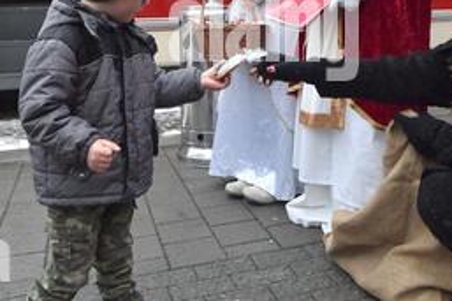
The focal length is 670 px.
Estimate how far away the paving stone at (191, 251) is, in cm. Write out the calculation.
Edges: (166, 254), (219, 247)
Physical size ≈ 24.7 cm
Apparent size = √((219 − 166)² + (254 − 247)²) = 53 px
Depth = focal length × physical size / apparent size = 670 × 24.7 / 53 = 312.2 cm
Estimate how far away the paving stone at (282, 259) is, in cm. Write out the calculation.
Edges: (257, 264), (304, 257)
Physical size ≈ 21.4 cm
Apparent size = √((304 − 257)² + (264 − 257)²) = 48 px
Depth = focal length × physical size / apparent size = 670 × 21.4 / 48 = 298.7 cm
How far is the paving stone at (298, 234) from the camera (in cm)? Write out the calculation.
Edges: (272, 237), (319, 231)
Physical size ≈ 23.0 cm
Apparent size = √((319 − 272)² + (237 − 231)²) = 47 px
Depth = focal length × physical size / apparent size = 670 × 23.0 / 47 = 327.9 cm
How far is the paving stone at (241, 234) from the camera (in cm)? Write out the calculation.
Edges: (216, 237), (265, 230)
Physical size ≈ 24.5 cm
Apparent size = √((265 − 216)² + (237 − 230)²) = 49 px
Depth = focal length × physical size / apparent size = 670 × 24.5 / 49 = 335.0 cm
